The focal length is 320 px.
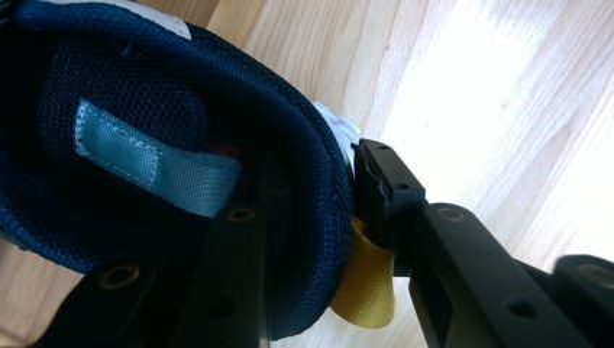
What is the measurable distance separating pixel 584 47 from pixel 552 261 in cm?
12.3

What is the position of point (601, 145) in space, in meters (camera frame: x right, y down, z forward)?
(0.167, -0.016, 0.177)

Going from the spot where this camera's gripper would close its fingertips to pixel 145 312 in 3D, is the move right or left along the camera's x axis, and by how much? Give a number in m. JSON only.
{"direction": "left", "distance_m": 0.033}

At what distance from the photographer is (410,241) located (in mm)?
85

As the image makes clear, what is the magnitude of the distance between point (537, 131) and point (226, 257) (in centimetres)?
19.1

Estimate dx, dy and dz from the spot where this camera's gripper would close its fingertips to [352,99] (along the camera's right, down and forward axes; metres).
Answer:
(0.021, -0.038, 0.070)

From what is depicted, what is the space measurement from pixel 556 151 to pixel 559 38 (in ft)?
0.203

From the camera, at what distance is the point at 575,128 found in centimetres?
17.6

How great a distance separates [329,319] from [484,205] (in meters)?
0.115

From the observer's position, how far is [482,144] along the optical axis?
0.587 feet

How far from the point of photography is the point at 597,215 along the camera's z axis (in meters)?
0.182

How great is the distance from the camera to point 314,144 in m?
0.090

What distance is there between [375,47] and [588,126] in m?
0.129

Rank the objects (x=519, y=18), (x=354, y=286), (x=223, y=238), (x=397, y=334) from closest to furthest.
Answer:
(x=223, y=238) → (x=354, y=286) → (x=519, y=18) → (x=397, y=334)

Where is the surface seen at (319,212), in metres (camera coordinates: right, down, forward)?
(0.003, 0.010, 0.086)

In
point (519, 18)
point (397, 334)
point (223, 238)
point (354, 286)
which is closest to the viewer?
point (223, 238)

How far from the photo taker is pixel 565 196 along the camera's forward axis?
0.181 m

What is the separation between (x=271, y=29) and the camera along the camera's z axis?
0.175 m

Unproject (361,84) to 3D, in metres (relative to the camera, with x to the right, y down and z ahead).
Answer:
(0.030, -0.050, 0.177)

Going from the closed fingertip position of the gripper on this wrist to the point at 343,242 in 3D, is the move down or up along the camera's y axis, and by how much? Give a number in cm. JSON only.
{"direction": "down", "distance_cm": 2.3}

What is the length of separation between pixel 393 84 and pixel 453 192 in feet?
0.234

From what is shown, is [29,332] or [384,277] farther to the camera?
[29,332]

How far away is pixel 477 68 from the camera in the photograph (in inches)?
6.86

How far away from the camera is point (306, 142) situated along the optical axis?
0.297 feet

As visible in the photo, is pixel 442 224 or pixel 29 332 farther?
pixel 29 332

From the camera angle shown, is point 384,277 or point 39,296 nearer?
point 384,277

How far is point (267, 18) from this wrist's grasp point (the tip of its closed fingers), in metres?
0.109
